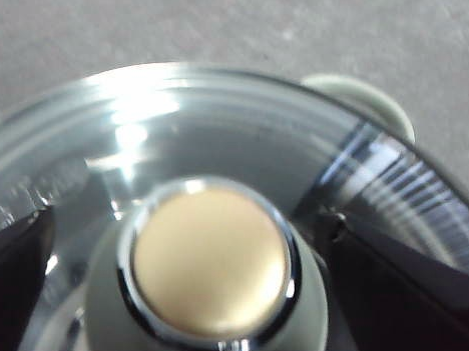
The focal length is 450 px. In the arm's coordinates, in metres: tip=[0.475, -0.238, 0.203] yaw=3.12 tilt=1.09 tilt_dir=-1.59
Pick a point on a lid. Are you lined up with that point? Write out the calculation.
Lid: at (86, 151)
Going straight down, the gripper lands at: (186, 218)
Offset right in the picture ≈ -0.050 m
Offset up in the picture ≈ 0.073 m
Picture right, in the arm's axes = (cos(yaw), sin(yaw)) = (cos(3.12), sin(3.12)) = (-1.000, 0.022)
Picture up, in the arm's axes = (-sin(yaw), cos(yaw)) = (-0.022, -1.000)
Move = offset right × picture right + offset up × picture up = -0.050 × (-1.000, 0.022) + 0.073 × (-0.022, -1.000) = (0.048, -0.074) m
Goal = tip + move = (0.475, -0.238) + (0.048, -0.074) = (0.523, -0.312) m
Length of the move = √(0.048² + (-0.074)²) = 0.088 m
Lined up (within 0.02 m)? 0.088 ≥ 0.02, so no
